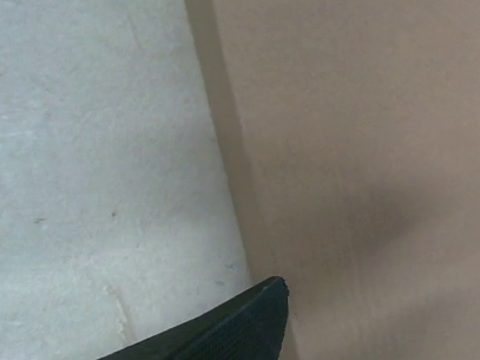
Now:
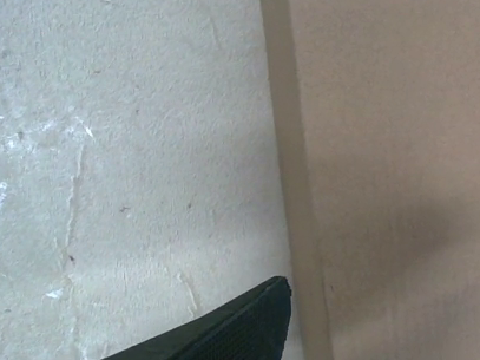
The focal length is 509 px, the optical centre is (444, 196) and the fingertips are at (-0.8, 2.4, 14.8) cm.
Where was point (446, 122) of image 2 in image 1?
[393, 115]
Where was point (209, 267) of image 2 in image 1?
[138, 277]
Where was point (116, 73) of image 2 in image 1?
[21, 75]
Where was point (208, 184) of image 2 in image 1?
[133, 191]
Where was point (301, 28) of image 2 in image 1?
[224, 28]
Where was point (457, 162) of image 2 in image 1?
[408, 155]
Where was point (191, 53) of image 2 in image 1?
[108, 53]
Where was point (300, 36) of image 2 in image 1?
[223, 36]
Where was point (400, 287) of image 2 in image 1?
[361, 285]
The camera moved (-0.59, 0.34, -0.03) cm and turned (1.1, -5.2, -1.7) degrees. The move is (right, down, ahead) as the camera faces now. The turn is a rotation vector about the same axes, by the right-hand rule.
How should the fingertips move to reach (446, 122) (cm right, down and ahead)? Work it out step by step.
In image 1: (393, 115)
Lens distortion: small
Corrected for the turn = (393, 115) rotated by (-1.1, 5.2, 1.7) degrees = (442, 125)
Disparity in x = 442 − 446 = -4 px, too small to triangulate
Depth ≈ 16.4 cm
Right of the camera = (x − centre x) × depth / focal length = (446 − 444) × 16.4 / 509 = 0.1 cm
Down from the camera = (y − centre y) × depth / focal length = (122 − 196) × 16.4 / 509 = -2.4 cm
From the fingertips = (right, down, depth) − fingertips = (0.1, -2.4, 16.4) − (-0.8, 2.4, 14.8) = (0.9, -4.8, 1.6) cm
Between the fingers? no
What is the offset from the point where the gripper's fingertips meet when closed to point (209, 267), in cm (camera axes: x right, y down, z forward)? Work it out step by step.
In image 1: (138, 277)
Lens distortion: small, but there's too little parallax to triangulate reliably
Depth ≈ 20.0 cm
Right of the camera = (x − centre x) × depth / focal length = (209 − 444) × 20.0 / 509 = -9.2 cm
Down from the camera = (y − centre y) × depth / focal length = (267 − 196) × 20.0 / 509 = 2.8 cm
From the fingertips = (right, down, depth) − fingertips = (-9.2, 2.8, 20.0) − (-0.8, 2.4, 14.8) = (-8.4, 0.4, 5.2) cm
Between the fingers? no
